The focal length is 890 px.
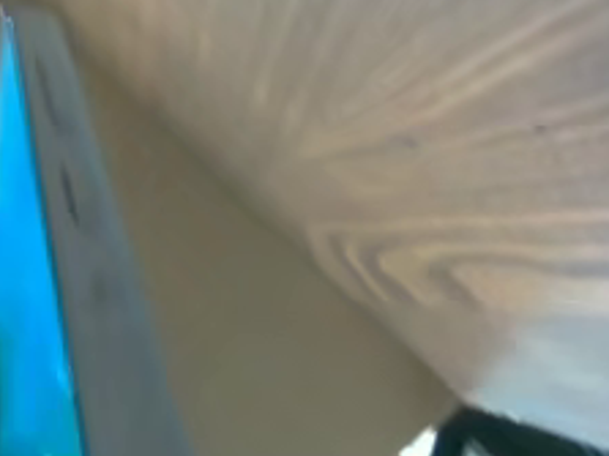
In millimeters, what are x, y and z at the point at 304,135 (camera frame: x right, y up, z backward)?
(-3, 56, -554)

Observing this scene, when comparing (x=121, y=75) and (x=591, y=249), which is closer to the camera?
(x=591, y=249)

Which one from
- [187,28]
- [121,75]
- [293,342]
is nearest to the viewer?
[187,28]

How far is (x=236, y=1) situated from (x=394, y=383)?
1.779ft

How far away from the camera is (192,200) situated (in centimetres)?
86.2

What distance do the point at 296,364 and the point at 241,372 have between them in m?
0.053

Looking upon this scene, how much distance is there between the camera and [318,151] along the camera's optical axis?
1.847 feet

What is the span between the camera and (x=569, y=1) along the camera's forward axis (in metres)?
0.264

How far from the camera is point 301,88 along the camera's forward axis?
48.4 centimetres

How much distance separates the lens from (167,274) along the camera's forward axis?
0.853m

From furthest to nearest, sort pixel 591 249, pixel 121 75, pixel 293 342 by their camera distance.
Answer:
pixel 293 342
pixel 121 75
pixel 591 249

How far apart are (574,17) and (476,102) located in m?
0.087

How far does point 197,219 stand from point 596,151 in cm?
57.4

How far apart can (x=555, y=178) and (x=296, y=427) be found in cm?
56.3

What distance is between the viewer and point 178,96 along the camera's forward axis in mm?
723

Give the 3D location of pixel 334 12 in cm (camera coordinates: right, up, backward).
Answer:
(1.0, 8.6, -37.4)

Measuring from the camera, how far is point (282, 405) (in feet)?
2.864

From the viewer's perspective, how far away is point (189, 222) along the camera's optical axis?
0.861 m

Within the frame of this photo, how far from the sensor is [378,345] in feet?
2.953

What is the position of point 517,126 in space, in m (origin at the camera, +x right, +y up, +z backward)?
(0.072, 0.036, -0.348)

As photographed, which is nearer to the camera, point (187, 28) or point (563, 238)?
point (563, 238)

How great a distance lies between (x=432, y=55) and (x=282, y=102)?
0.625 ft
